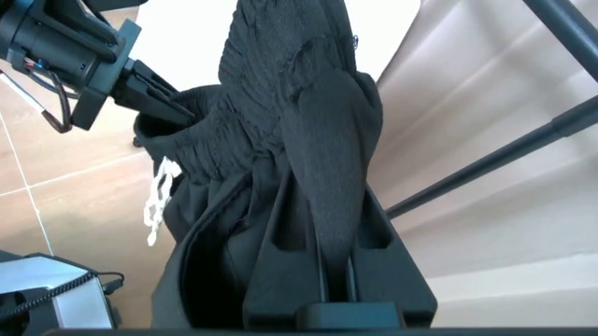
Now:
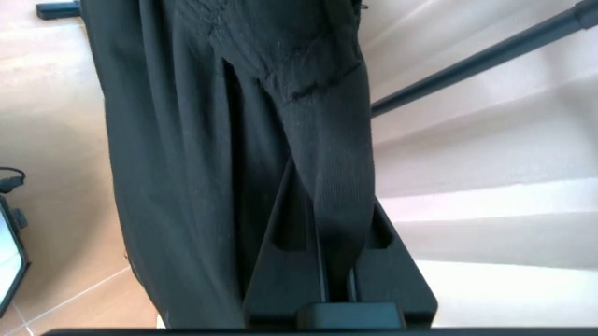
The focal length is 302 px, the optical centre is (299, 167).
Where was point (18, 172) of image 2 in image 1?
[119, 275]
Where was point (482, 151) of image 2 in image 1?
[532, 223]
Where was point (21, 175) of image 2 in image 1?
[122, 277]
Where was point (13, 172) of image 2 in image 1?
[116, 275]
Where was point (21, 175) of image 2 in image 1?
[121, 278]
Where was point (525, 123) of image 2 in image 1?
[568, 194]
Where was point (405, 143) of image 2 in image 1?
[455, 219]
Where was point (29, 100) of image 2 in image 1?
[126, 211]
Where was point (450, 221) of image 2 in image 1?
[520, 297]
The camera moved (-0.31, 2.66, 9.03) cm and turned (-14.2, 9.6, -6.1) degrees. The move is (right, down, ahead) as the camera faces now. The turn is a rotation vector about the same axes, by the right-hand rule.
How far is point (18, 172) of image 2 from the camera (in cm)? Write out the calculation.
Same point in image 1: (119, 275)
Lens distortion: too large to triangulate
Estimated depth ≈ 69.2 cm
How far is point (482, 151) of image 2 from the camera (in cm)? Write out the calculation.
Same point in image 1: (532, 223)
Lens distortion: small
With the camera's turn undone = (532, 223) rotated by (14.2, -9.6, 6.1) degrees = (454, 165)
Shift in x = 454 − 482 = -28 px
Pixels from centre = 454 − 299 = 155 px
Depth = (focal length × move right − pixels from centre × move ahead) ÷ shift = (302 × (-0.31) − 155 × 9.03) ÷ (-28) = (-93.62 − 1399.65) ÷ (-28) = -1493.27 ÷ (-28) = 53.3 cm
